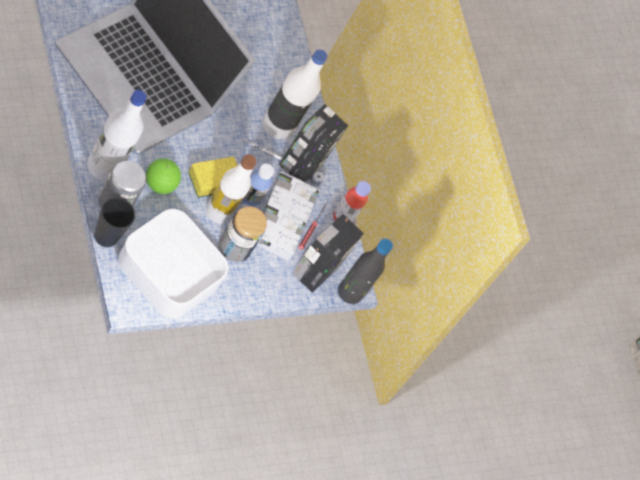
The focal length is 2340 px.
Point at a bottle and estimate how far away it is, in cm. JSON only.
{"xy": [231, 191], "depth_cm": 492.2}
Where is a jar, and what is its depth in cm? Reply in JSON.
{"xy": [243, 234], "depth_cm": 490.5}
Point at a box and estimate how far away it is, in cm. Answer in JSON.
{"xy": [327, 253], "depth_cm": 490.3}
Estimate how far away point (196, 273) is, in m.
4.964
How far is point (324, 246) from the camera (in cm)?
489.5
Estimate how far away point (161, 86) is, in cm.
513.6
